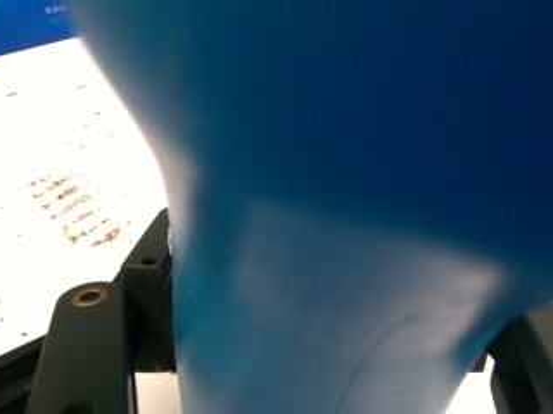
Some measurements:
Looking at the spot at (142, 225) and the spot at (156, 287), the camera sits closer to the spot at (156, 287).
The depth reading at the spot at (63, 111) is 26.6 centimetres.
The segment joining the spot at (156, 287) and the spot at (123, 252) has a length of 11.1 centimetres.
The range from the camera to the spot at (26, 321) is 14.9 centimetres.
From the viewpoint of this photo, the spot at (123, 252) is 17.8 centimetres away.
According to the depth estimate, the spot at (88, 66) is 32.1 centimetres from the camera.
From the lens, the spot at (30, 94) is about 28.1 centimetres away.
